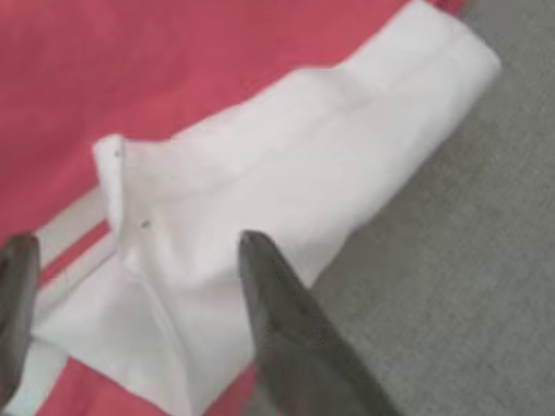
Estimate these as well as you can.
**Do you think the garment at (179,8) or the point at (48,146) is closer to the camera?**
The point at (48,146) is closest.

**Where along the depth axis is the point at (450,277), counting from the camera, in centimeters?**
The point at (450,277) sits about 17.6 cm away.

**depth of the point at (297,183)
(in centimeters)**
The camera is 13.3 cm from the point at (297,183).

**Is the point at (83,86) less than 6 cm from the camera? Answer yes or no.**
No

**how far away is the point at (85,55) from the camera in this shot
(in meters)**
0.133 m or so.

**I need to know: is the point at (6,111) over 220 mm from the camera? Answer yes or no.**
No

